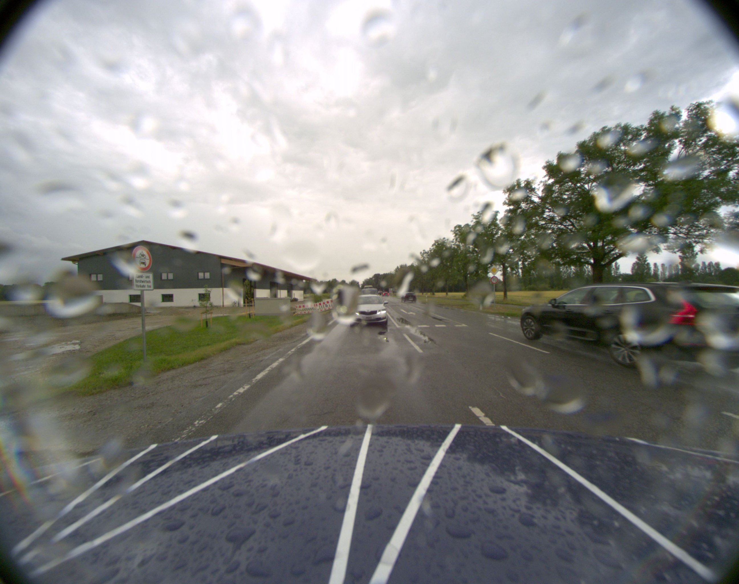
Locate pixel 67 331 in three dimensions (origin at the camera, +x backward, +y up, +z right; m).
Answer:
(-16.58, -2.34, -19.38)

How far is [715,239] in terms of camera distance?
14638 millimetres

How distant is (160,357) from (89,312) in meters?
28.1

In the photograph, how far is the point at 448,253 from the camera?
42.8m

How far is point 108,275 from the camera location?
41.0 metres

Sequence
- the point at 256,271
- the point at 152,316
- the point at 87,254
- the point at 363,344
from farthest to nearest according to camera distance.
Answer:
the point at 256,271
the point at 87,254
the point at 152,316
the point at 363,344

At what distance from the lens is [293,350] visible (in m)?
7.58

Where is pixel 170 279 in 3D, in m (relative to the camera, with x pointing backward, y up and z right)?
(-41.30, 2.52, -31.84)

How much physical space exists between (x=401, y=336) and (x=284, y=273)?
213ft

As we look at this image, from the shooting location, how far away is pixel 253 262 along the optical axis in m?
41.3

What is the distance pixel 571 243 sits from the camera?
20152 mm

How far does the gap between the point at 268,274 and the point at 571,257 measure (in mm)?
57303

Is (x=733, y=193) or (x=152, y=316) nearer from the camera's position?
(x=733, y=193)

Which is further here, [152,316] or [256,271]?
[256,271]

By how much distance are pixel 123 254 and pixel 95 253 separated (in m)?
3.97

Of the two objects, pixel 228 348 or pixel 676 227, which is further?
pixel 676 227

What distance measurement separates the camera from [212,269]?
4120 centimetres

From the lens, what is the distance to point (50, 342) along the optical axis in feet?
42.0

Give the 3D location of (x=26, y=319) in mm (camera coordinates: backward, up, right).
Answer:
(-24125, -2254, -31990)

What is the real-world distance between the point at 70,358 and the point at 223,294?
34.8 meters

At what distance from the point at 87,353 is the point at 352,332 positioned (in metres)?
10.5

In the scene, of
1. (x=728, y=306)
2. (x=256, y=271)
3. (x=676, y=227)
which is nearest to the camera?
(x=728, y=306)

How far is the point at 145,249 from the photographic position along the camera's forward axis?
40.9 m
